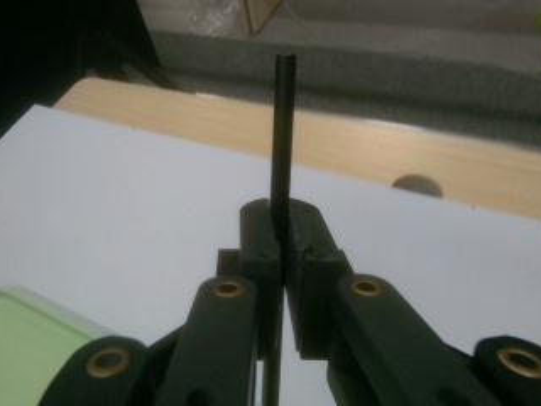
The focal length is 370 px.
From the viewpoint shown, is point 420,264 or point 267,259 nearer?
point 267,259

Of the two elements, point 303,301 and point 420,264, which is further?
point 420,264

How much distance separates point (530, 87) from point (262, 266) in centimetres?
149.2

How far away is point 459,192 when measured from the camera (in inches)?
14.44

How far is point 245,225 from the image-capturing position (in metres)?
0.093

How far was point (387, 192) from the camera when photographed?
358 millimetres

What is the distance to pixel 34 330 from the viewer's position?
322 mm

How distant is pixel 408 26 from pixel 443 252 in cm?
150.3

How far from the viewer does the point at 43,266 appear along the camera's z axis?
362 millimetres

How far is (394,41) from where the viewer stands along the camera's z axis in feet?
4.913

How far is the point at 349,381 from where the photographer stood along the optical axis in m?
0.068

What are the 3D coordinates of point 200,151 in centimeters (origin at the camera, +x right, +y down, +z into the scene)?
(-8.2, -6.0, 42.3)

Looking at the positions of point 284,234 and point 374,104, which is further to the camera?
point 374,104

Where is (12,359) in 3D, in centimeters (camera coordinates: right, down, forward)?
(-23.1, 14.0, 31.0)

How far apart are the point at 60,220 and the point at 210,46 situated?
146.9 centimetres

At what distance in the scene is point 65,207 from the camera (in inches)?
15.84

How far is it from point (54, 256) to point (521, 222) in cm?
44.0

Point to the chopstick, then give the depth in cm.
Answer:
(283, 127), 9.8 cm
